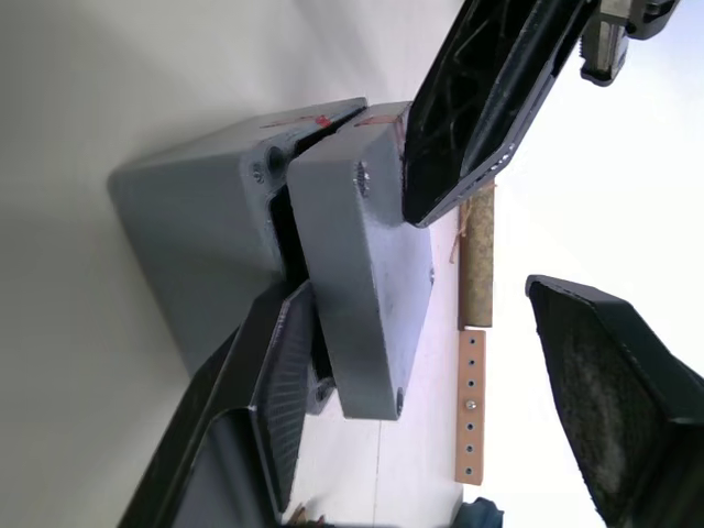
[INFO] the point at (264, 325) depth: 2.9 inches
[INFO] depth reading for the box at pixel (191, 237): 3.7 inches
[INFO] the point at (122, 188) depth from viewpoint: 3.8 inches
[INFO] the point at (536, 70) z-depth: 4.0 inches
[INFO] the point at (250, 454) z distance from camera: 2.4 inches
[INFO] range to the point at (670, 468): 2.3 inches
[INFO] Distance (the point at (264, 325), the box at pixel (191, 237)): 1.3 inches
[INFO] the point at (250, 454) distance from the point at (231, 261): 1.7 inches
